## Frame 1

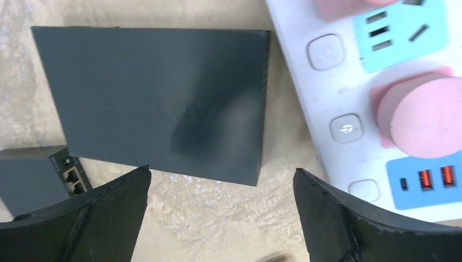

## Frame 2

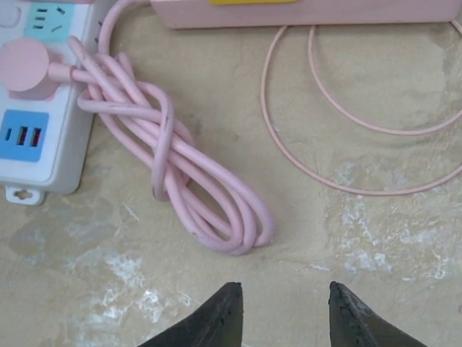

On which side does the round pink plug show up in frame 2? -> Left.
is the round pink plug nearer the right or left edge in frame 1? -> Right.
